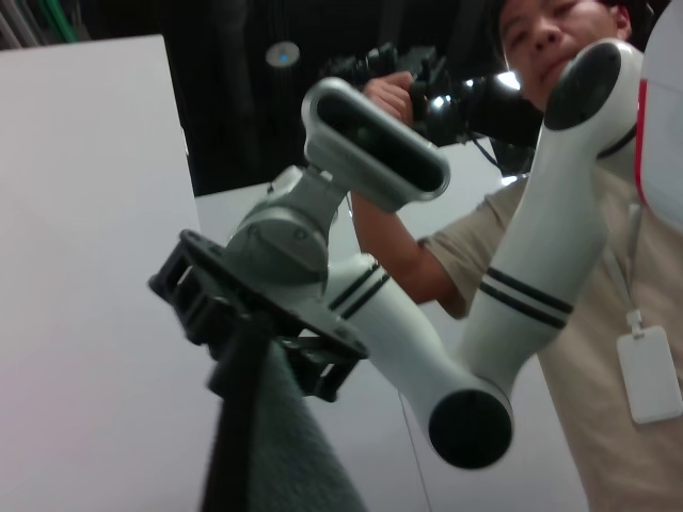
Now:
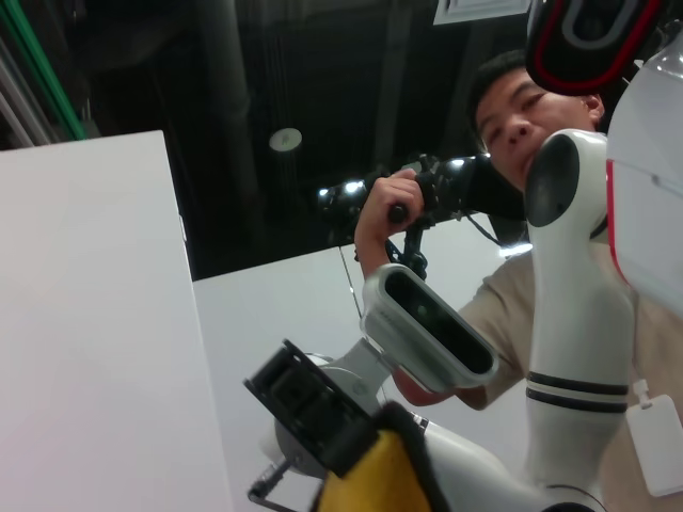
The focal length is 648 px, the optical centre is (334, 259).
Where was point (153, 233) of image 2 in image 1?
[152, 143]
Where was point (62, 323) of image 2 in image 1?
[61, 231]
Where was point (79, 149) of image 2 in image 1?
[75, 52]
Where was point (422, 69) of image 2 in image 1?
out of view
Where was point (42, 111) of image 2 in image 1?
[31, 13]
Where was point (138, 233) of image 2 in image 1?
[137, 143]
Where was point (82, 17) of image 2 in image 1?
out of view
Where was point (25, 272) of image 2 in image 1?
[22, 178]
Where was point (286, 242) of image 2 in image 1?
[280, 163]
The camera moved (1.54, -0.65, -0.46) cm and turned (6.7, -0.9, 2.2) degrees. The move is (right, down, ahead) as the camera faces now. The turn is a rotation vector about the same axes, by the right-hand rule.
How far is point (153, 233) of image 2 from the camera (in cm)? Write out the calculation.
Match in image 1: (152, 143)
Lens distortion: small
With the camera's turn undone = (152, 143) rotated by (-6.7, 0.9, -2.2) degrees = (162, 227)
Disparity in x = 162 - 153 = 9 px, too small to triangulate
Estimated depth: about 93.3 cm
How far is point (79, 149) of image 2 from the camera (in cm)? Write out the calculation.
Match in image 1: (75, 52)
Lens distortion: small
With the camera's turn undone = (75, 52) rotated by (-6.7, 0.9, -2.2) degrees = (88, 143)
Disparity in x = 88 - 79 = 9 px, too small to triangulate
Estimated depth: about 98.9 cm
